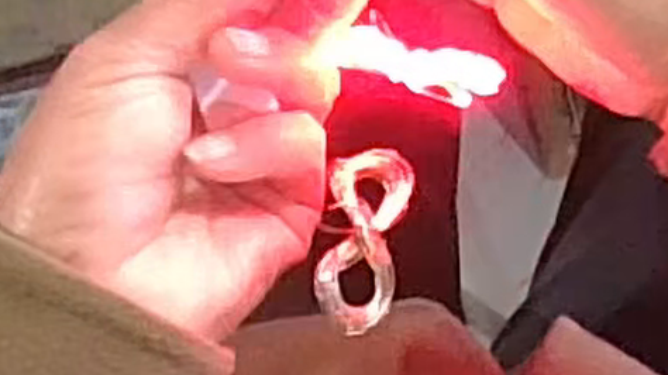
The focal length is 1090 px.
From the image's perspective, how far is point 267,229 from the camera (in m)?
0.283

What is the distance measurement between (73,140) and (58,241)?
2.4cm

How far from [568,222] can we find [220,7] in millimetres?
261

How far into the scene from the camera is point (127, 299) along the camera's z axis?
0.252m

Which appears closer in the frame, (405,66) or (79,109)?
(79,109)

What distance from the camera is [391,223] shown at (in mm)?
303

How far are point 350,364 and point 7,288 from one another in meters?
0.203

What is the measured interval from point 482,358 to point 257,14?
0.168 meters

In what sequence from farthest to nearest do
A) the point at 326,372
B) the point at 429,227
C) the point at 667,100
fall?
the point at 429,227, the point at 326,372, the point at 667,100

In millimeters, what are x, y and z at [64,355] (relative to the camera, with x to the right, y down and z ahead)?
(-61, 38, 250)

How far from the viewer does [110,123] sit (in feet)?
0.838

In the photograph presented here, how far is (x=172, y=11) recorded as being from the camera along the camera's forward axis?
0.264m

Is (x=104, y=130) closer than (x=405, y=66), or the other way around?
(x=104, y=130)

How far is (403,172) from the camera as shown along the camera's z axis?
306 millimetres

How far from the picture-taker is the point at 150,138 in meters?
0.260

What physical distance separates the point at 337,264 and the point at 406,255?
0.300 meters

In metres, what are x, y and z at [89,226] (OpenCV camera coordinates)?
(-0.056, 0.009, 0.253)

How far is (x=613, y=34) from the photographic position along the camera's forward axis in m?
0.261

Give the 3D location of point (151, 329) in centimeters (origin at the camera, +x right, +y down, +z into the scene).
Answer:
(-4.2, 3.2, 25.3)

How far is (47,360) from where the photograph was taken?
250 mm

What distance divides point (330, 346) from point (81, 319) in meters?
0.205

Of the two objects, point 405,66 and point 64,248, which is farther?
point 405,66

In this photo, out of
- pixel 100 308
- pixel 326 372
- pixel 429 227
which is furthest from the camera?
pixel 429 227
